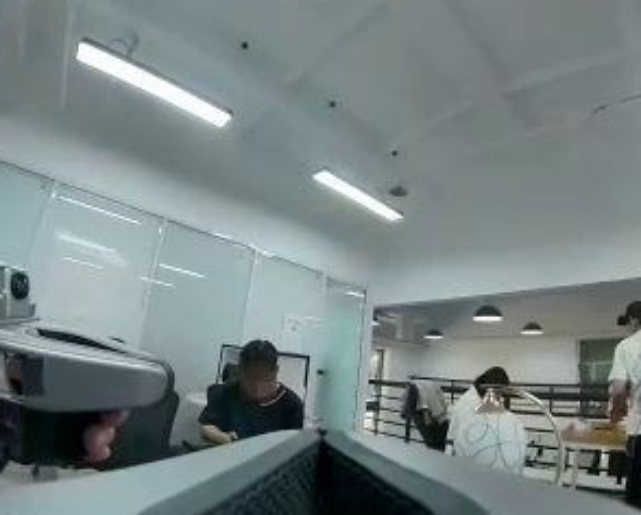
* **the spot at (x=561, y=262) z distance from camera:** 324 centimetres
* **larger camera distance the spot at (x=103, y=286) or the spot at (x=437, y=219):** the spot at (x=437, y=219)
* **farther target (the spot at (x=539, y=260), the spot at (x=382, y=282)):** the spot at (x=382, y=282)
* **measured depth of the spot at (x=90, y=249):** 276 centimetres
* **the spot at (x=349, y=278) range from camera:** 486 centimetres
